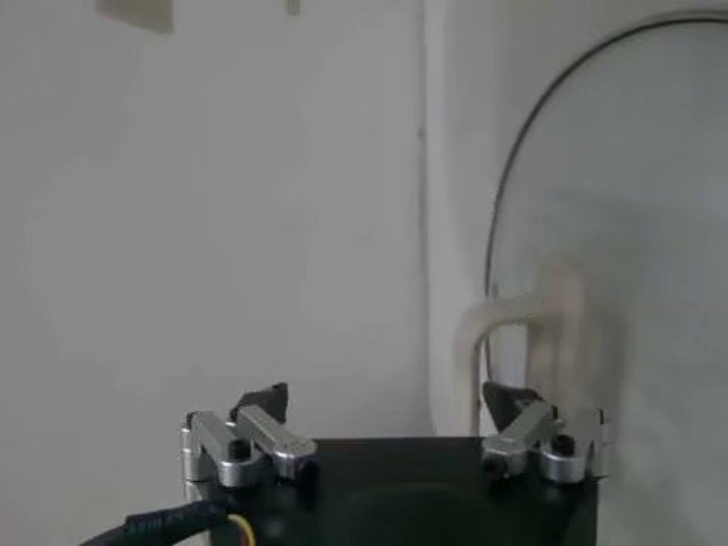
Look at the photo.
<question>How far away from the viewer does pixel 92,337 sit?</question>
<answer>It's roughly 20.7 in from the lens.</answer>
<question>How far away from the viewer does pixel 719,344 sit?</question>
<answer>It's roughly 6.1 in from the lens.</answer>
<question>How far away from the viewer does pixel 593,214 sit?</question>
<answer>It's roughly 8.6 in from the lens.</answer>
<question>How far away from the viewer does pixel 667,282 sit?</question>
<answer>It's roughly 6.9 in from the lens.</answer>
